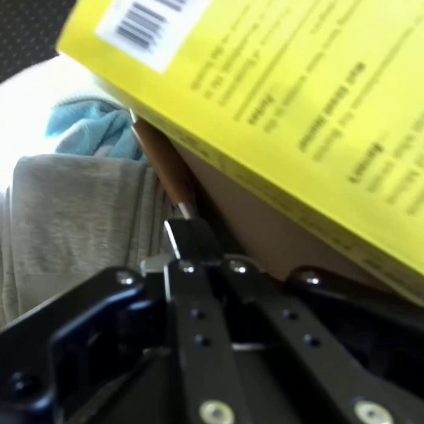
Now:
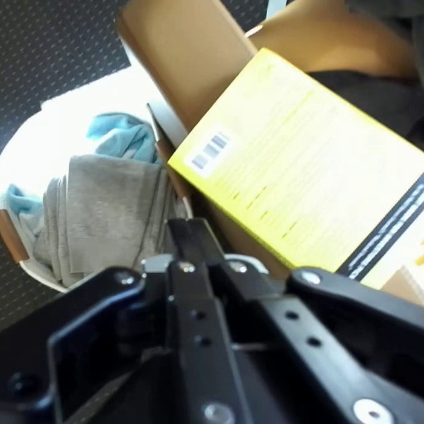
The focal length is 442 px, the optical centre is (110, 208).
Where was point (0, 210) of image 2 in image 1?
out of view
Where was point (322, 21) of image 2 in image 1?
out of view
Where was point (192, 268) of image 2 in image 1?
on the gripper
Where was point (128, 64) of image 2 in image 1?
hidden
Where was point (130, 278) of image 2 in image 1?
on the gripper
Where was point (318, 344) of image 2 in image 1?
on the gripper
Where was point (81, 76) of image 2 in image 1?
hidden
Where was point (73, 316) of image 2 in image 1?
on the gripper
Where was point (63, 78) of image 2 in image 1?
hidden
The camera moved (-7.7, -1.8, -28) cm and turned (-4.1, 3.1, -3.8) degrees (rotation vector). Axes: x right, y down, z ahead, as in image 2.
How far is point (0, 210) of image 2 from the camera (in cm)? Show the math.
In image 1: out of view, so can't triangulate
Depth by eye ≈ 88.5 cm
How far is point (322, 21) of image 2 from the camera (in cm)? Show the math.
In image 1: out of view, so can't triangulate
Depth by eye ≈ 65.3 cm
